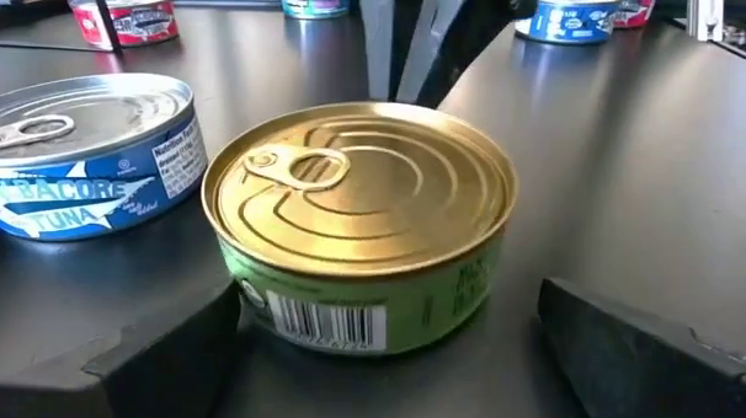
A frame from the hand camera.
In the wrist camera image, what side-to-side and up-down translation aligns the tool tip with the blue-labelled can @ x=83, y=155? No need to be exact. left by 10cm, up by 3cm
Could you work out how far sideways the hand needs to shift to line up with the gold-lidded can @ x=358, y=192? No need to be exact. left by 1cm
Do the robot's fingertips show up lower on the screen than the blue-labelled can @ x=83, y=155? yes
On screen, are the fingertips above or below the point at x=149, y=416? above
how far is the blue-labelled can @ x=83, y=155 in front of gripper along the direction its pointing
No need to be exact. 3cm
